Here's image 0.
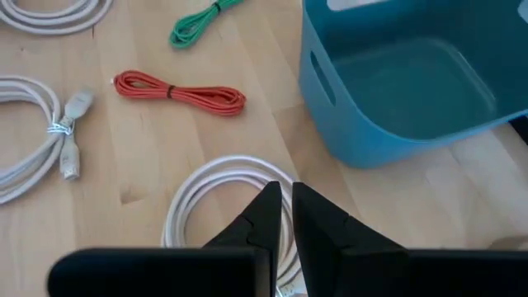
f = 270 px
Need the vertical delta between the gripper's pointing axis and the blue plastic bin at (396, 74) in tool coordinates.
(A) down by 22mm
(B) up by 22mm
B
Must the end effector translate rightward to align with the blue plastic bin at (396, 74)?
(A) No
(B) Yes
B
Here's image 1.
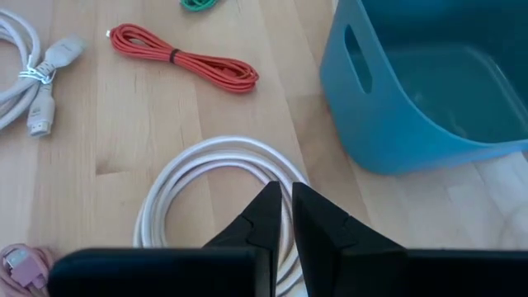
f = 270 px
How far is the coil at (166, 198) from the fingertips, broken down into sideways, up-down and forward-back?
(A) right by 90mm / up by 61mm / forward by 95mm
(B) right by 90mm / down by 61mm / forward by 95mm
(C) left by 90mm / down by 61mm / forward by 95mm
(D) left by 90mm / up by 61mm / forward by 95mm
C
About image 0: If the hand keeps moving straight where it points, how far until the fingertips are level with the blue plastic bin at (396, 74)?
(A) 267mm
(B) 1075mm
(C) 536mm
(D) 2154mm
A
